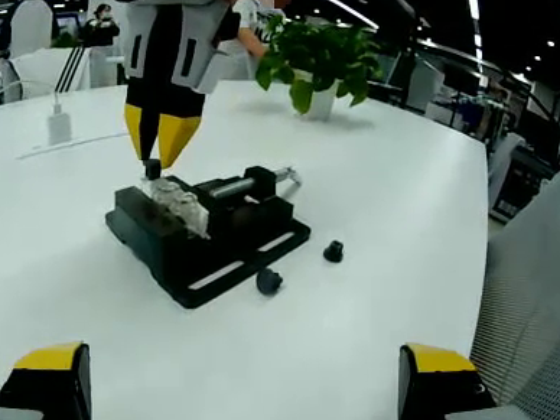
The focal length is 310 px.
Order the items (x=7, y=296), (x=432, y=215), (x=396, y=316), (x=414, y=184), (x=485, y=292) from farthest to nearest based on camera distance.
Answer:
(x=414, y=184) > (x=432, y=215) > (x=485, y=292) > (x=396, y=316) > (x=7, y=296)

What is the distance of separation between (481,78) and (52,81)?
226.24 inches

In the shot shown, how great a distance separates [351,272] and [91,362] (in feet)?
0.697

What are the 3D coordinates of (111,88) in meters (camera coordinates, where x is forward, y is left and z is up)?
(0.911, 0.586, 0.444)

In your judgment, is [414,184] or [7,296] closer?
[7,296]

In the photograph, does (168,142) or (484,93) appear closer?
(168,142)

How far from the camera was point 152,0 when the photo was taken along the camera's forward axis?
153 millimetres

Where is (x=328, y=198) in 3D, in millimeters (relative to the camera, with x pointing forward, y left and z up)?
(383, -61, 15)

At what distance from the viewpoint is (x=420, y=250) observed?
315mm

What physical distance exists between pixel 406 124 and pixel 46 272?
128.3 cm

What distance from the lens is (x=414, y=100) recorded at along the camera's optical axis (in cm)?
489.1

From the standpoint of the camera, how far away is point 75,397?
6.2 cm

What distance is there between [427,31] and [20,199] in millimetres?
6163

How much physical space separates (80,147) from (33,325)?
13.72 inches

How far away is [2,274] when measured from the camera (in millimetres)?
159

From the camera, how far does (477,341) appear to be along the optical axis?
233 millimetres

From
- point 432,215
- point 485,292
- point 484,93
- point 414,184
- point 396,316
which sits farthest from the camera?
point 484,93

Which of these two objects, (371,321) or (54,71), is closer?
(371,321)

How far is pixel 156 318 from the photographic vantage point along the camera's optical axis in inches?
6.89

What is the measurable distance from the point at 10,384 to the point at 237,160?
0.404 m

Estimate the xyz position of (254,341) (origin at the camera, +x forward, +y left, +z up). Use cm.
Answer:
(17.8, 1.4, -8.2)

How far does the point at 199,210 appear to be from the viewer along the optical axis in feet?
0.694

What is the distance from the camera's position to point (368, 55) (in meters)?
0.718
